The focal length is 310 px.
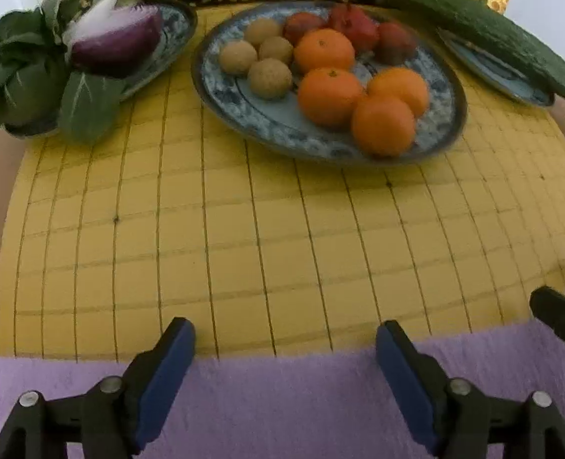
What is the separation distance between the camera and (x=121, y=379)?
0.232ft

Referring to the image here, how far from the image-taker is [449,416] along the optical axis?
0.06 m

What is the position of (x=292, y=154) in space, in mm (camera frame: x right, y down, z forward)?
(4, -34, 135)

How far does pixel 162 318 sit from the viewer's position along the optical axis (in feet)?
0.40

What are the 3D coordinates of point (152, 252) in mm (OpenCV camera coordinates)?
(-61, 10, 134)

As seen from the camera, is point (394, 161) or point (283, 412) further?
point (394, 161)

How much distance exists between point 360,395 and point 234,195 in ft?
0.35

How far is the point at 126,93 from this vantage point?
15.0 cm

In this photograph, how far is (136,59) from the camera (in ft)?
0.51

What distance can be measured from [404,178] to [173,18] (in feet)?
0.73

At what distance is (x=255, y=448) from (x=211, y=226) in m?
0.10

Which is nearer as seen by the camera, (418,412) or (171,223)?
(418,412)

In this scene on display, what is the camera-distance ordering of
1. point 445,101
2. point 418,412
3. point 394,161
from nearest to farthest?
point 418,412 < point 394,161 < point 445,101

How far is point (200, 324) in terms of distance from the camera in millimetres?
122

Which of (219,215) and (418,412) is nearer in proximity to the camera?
(418,412)

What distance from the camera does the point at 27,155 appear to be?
157mm

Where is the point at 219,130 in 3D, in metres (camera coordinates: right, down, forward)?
(-0.035, -0.056, 0.164)

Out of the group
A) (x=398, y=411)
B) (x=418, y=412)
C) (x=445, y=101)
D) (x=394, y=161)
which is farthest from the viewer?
(x=445, y=101)

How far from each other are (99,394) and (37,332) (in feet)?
0.30

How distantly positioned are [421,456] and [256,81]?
202 millimetres

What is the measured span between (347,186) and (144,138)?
118mm

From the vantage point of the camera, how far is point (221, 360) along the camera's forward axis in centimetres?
11.5

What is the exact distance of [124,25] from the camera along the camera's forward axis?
0.13m
